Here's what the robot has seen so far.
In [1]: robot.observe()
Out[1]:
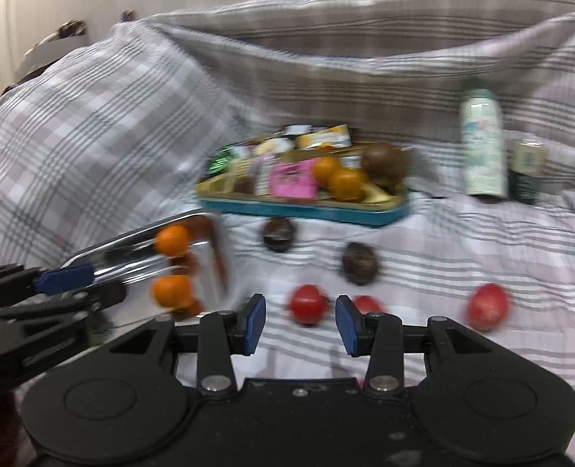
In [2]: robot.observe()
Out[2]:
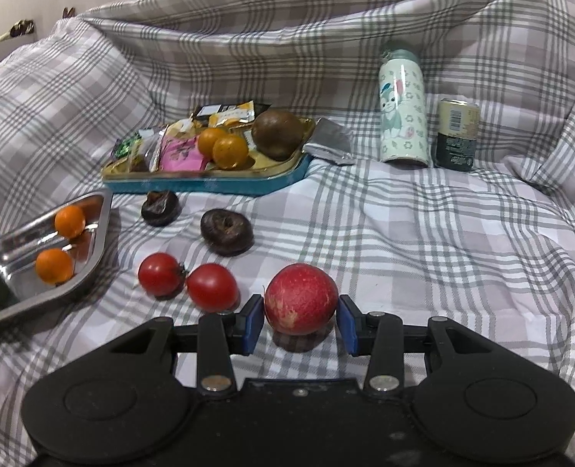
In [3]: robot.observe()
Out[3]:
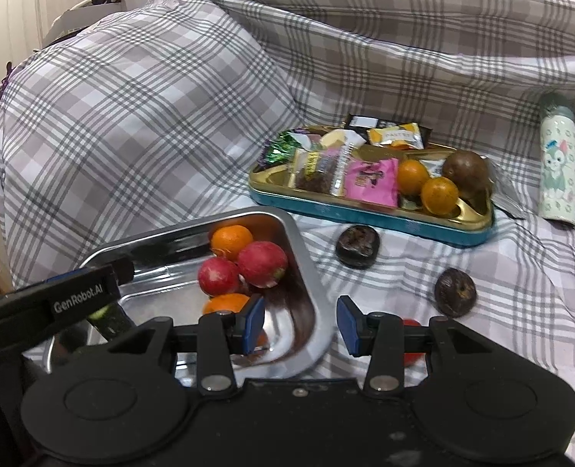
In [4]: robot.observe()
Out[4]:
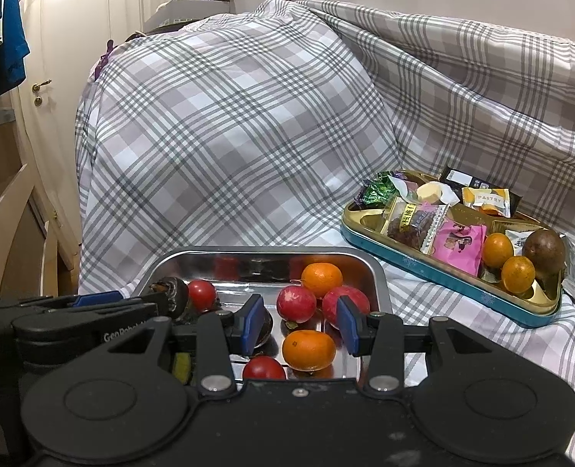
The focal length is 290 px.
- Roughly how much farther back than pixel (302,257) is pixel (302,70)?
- About 0.089 metres.
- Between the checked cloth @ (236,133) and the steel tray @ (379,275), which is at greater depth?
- The checked cloth.
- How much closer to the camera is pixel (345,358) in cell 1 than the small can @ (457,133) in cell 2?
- 0.096 metres.
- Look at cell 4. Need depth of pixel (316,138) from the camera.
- About 0.401 metres.
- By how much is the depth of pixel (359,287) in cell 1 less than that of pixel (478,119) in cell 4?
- 0.065 metres.
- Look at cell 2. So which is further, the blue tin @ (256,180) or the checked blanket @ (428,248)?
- The blue tin.
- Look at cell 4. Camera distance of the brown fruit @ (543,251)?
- About 0.222 metres.
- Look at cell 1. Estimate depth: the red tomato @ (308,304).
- About 0.223 metres.
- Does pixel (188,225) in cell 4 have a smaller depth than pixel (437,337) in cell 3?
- Nope.
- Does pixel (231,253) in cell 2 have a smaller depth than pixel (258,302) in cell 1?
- Nope.
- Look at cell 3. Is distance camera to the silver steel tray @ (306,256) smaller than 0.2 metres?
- Nope.
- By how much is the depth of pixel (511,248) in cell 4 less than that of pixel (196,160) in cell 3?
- 0.133 metres.
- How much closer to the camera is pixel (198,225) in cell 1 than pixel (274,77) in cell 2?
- 0.093 metres.
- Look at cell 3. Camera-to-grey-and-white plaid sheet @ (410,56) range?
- About 0.313 metres.
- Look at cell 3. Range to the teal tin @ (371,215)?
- About 0.290 metres.
